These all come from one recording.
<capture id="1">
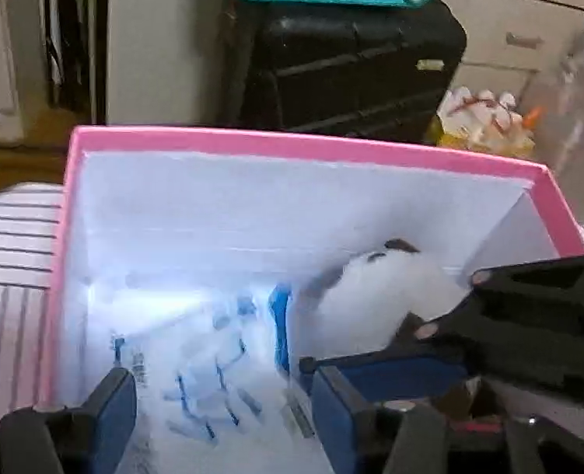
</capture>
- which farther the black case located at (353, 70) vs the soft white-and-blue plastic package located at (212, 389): the black case
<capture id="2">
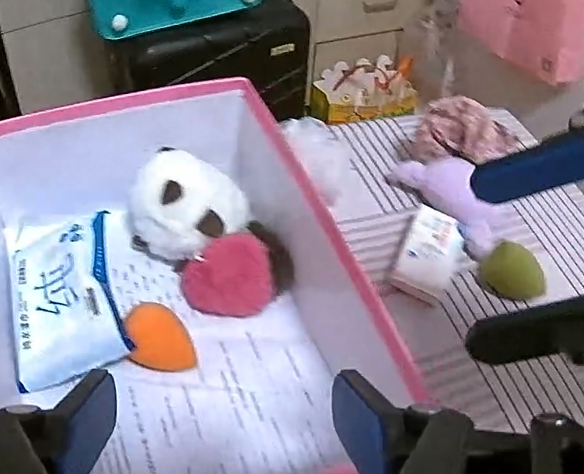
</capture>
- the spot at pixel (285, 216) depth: 37.8 cm
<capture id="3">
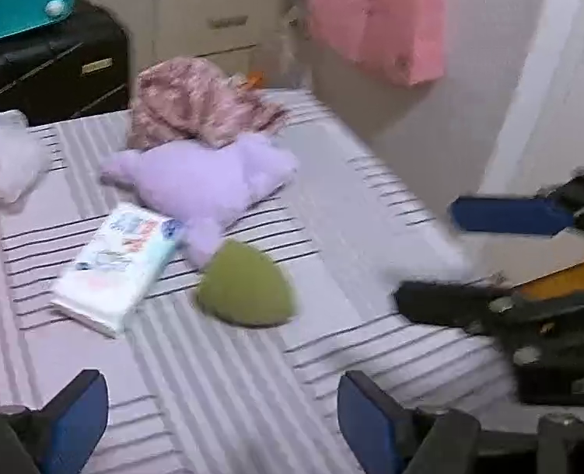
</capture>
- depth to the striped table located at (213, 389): 26.9 cm
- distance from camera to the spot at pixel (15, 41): 77.6 cm
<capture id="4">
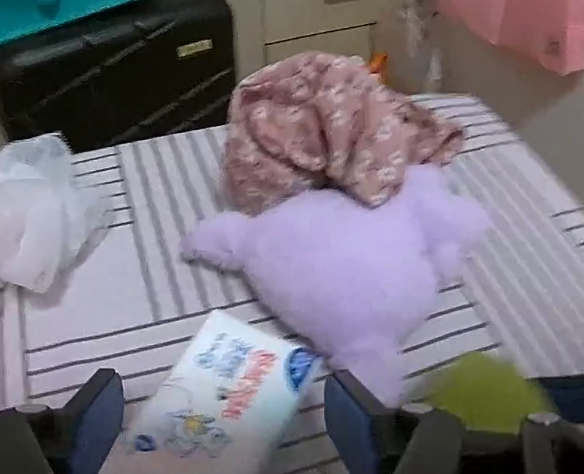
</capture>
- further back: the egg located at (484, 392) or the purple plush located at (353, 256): the purple plush
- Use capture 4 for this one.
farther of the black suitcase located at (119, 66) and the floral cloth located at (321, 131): the black suitcase
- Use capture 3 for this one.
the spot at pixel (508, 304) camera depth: 18.7 cm
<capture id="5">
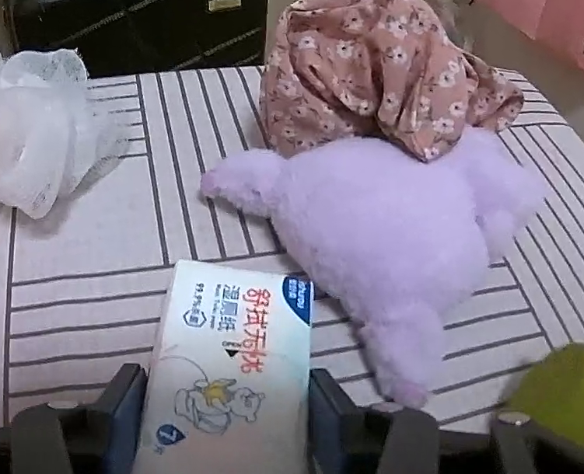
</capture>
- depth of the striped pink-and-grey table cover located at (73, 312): 17.5 cm
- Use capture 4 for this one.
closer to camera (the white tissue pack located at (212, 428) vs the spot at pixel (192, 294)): the white tissue pack located at (212, 428)
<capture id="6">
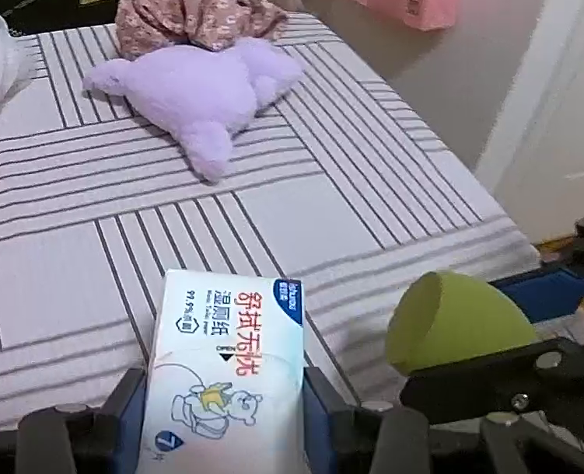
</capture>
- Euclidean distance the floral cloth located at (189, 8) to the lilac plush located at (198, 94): 5.5 cm
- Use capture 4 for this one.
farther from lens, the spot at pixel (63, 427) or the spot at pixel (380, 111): the spot at pixel (380, 111)
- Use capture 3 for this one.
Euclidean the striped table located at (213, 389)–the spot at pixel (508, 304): 14.7 cm
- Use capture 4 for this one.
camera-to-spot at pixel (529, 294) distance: 23.5 cm
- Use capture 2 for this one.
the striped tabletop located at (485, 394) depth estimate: 37.0 cm
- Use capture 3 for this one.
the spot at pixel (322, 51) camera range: 121.5 cm
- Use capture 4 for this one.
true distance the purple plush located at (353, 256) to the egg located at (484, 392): 6.7 cm
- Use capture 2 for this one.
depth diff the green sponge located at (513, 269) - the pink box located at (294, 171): 5.6 cm
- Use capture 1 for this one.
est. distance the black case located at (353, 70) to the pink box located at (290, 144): 61.5 cm
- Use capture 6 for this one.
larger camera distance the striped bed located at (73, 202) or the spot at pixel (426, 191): the spot at pixel (426, 191)
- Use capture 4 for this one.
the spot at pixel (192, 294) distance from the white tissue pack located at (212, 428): 7.2 cm
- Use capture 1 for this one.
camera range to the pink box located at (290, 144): 21.2 cm
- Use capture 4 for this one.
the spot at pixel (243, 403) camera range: 17.4 cm
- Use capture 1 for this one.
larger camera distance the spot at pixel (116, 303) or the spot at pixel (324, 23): the spot at pixel (324, 23)
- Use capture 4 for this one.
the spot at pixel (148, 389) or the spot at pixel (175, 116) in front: the spot at pixel (148, 389)
